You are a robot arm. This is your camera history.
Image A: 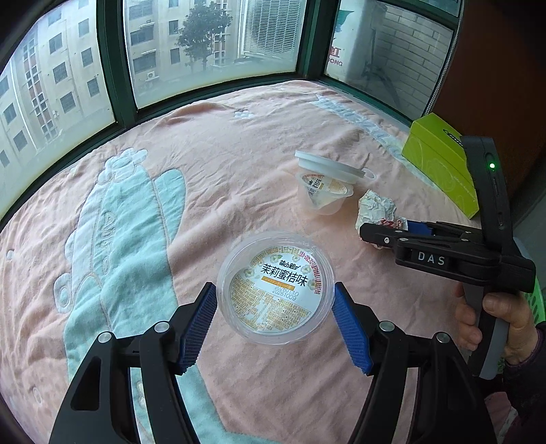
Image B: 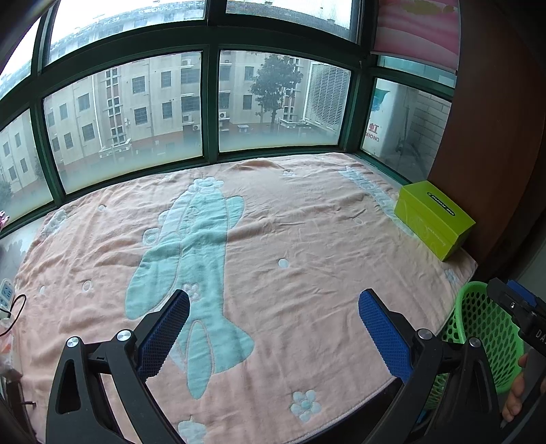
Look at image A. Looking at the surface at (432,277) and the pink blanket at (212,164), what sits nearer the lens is the surface at (432,277).
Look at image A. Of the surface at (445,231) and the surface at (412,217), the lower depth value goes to the surface at (445,231).
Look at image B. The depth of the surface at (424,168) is one thousand fifteen millimetres.
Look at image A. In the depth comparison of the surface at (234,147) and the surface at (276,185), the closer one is the surface at (276,185).
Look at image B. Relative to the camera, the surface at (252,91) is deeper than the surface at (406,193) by one hundred thirty-four millimetres.
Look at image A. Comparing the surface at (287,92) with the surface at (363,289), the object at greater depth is the surface at (287,92).
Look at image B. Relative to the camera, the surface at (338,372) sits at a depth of two hundred twenty-four millimetres.
